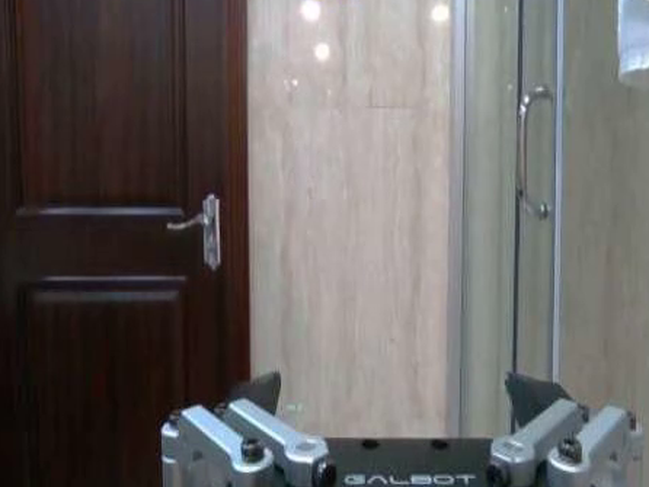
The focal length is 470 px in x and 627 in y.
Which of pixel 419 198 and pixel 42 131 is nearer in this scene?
pixel 419 198

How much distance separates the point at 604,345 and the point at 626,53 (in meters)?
0.94

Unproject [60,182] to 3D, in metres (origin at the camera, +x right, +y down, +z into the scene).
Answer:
(-0.688, -0.122, 1.308)

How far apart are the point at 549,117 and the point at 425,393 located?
67.9 cm

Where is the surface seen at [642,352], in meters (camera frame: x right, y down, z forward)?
(0.868, 0.224, 1.212)

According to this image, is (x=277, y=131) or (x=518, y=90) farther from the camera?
(x=277, y=131)

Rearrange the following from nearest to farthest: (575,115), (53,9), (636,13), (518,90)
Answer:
(636,13)
(518,90)
(575,115)
(53,9)

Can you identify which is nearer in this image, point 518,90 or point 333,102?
point 518,90

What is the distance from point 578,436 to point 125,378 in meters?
1.37

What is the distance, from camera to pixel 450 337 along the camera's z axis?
1214 mm

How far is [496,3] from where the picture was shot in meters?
1.12

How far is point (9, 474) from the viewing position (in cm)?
136.8

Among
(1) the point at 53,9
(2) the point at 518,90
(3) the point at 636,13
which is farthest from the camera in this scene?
(1) the point at 53,9

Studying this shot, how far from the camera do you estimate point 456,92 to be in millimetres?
1157

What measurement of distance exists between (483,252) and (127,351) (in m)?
0.97

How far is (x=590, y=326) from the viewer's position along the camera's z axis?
3.970 feet

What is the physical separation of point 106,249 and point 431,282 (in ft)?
2.83

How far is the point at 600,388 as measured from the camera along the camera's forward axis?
121.8 cm

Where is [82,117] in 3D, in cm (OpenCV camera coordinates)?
(-62.8, -25.0, 129.5)

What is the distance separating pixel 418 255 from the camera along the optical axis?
1204 millimetres

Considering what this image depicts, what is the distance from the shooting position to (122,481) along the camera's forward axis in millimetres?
1369

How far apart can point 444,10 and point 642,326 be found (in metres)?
0.83

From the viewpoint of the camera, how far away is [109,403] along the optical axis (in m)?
1.35
